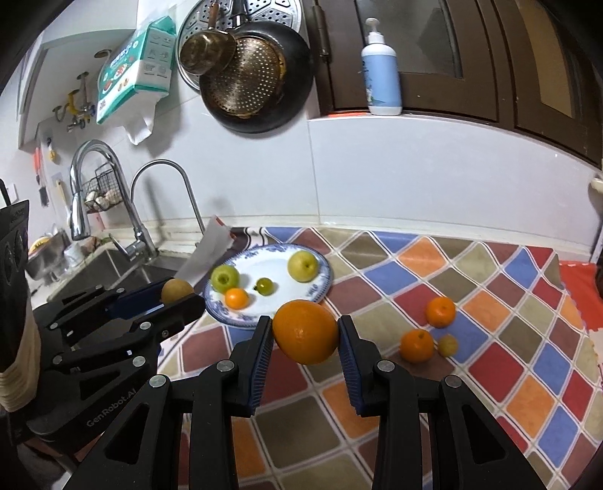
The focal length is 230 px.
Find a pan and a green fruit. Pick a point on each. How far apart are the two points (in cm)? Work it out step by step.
Pan: at (260, 91), depth: about 30.1 cm
Green fruit: at (225, 276), depth: about 36.0 cm
Offset across the image: about 30.7 cm
Depth offset = 36.0 - 30.1 = 5.9 cm
Straight-line distance = sqrt(offset across the image^2 + depth offset^2) = sqrt(30.7^2 + 5.9^2) = 31.3 cm
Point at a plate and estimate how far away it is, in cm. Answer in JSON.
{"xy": [267, 261], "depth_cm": 44.7}
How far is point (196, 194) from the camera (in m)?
0.521
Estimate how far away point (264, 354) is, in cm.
9.4
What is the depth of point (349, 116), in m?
0.332
